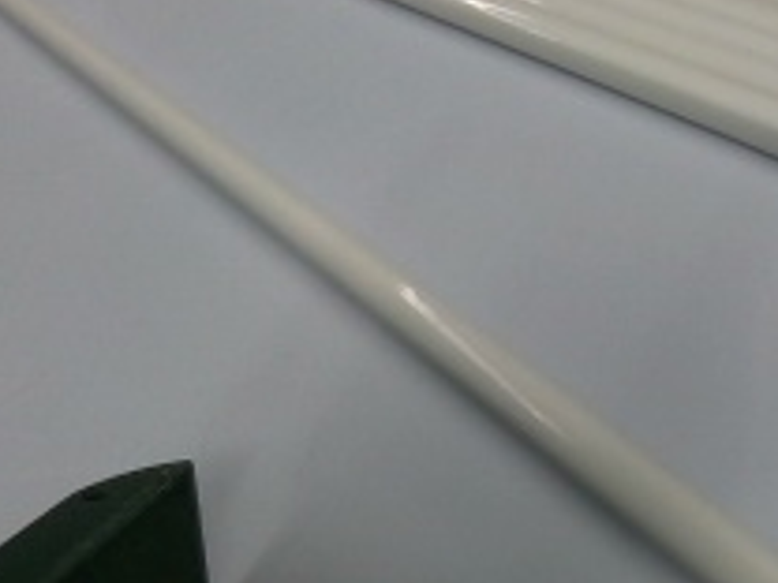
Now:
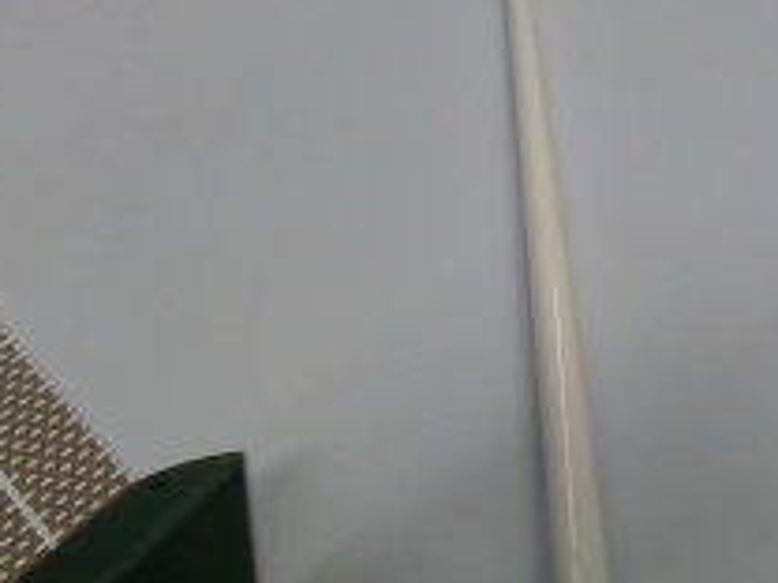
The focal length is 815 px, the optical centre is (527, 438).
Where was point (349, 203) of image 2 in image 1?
out of view
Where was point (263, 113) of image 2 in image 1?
out of view
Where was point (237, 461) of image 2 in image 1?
on the gripper
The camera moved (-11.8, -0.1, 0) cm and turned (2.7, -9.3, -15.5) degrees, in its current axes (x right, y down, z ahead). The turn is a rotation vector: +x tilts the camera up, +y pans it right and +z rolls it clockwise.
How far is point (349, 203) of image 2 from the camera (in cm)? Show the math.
In image 1: out of view, so can't triangulate
Depth: about 13.7 cm
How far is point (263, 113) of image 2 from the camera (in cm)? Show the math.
In image 1: out of view, so can't triangulate
Depth: about 14.9 cm
